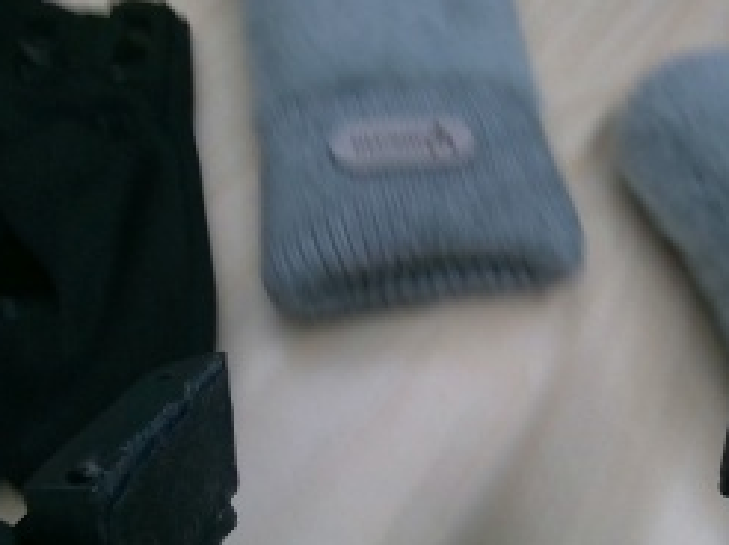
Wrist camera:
Can u tell how long the small grey logo near (x=386, y=143) is
A. 38 mm B. 25 mm C. 57 mm

A

How far into the scene is the small grey logo near (x=386, y=143), counting from the camera?
A. 730 mm B. 168 mm C. 447 mm D. 274 mm

B

